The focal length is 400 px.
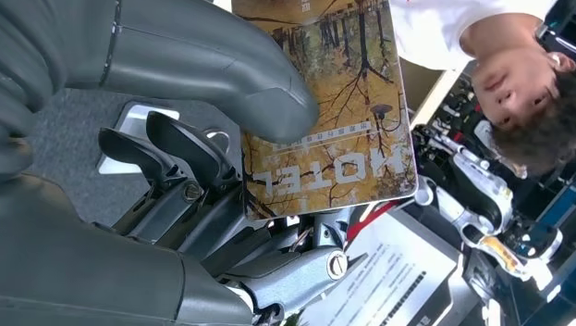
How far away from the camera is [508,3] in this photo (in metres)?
0.694

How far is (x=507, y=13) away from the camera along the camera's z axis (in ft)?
2.296

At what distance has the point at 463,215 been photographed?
161.4 cm

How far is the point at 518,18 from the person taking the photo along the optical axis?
69.1 cm
